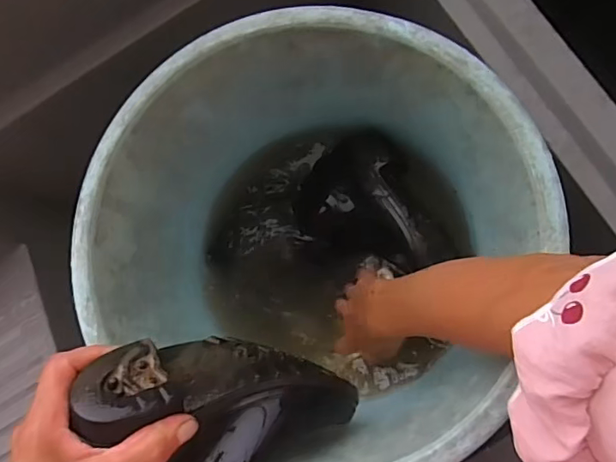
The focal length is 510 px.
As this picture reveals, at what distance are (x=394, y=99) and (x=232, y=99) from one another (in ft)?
0.468

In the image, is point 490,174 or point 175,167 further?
point 175,167

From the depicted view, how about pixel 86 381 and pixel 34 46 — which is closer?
pixel 86 381

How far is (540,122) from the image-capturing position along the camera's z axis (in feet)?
1.397

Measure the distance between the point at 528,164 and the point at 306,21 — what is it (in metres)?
0.187

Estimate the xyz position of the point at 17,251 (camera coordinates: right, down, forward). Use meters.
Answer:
(-0.314, 0.022, 0.557)

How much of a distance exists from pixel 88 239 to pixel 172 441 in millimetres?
164

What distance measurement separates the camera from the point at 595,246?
42.4cm

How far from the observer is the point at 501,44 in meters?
0.433

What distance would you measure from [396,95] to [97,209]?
0.259 metres

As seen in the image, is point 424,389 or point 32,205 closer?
point 424,389

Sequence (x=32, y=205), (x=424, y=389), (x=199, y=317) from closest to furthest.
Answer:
(x=424, y=389) → (x=199, y=317) → (x=32, y=205)

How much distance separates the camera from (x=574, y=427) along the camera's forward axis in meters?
0.197

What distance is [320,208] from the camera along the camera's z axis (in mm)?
529

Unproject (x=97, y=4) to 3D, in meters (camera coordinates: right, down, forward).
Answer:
(-0.191, -0.206, 0.458)

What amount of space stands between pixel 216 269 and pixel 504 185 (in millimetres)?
301

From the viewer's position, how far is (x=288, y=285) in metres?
0.540

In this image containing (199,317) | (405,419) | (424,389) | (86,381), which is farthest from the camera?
(199,317)

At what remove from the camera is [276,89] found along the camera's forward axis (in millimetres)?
465

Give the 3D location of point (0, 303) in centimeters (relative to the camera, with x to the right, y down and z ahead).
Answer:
(-32.3, 7.5, 54.3)

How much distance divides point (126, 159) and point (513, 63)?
0.335m

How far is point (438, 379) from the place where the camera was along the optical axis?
16.90 inches

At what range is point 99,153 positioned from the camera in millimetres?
383
